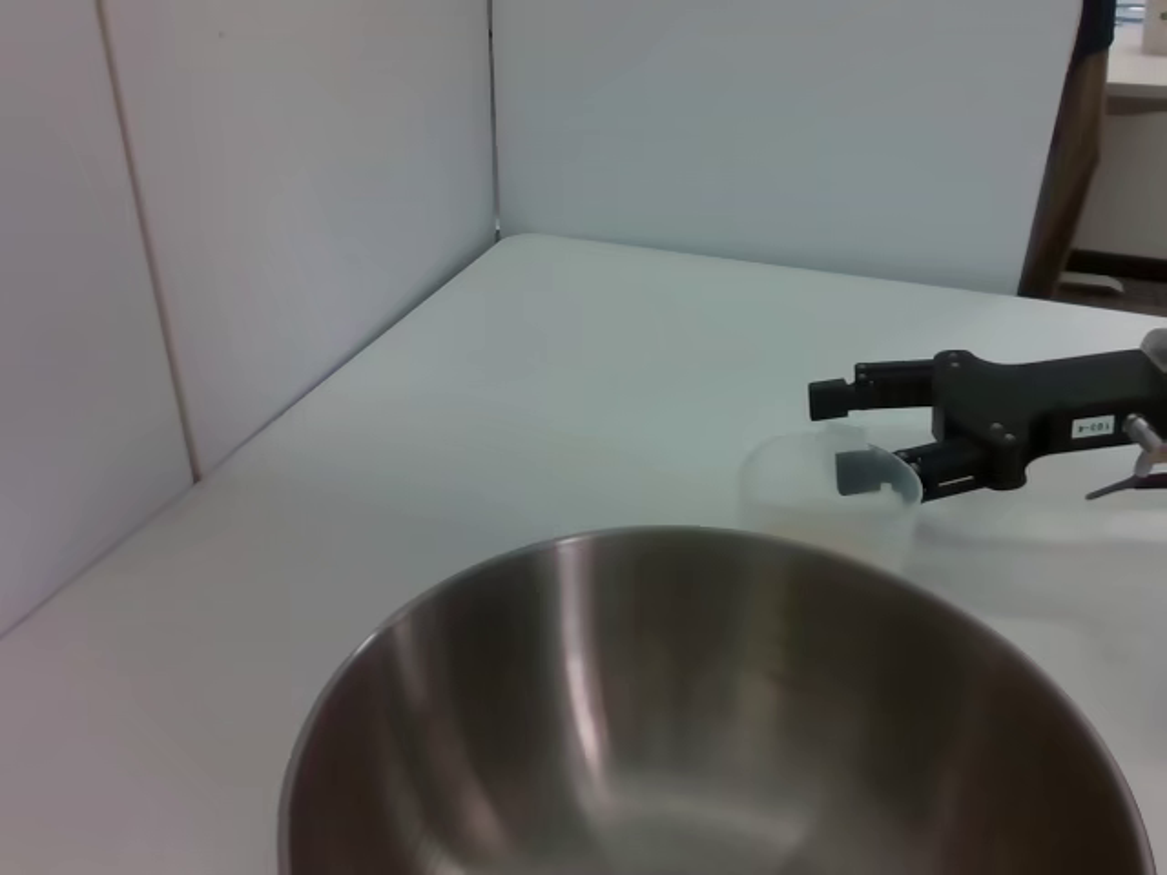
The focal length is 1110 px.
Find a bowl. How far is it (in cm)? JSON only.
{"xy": [730, 731], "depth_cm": 39.6}
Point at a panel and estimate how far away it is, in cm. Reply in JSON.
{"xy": [276, 239], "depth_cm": 59.8}
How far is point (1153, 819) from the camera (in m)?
0.39
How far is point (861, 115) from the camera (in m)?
0.76
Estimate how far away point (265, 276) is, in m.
0.59
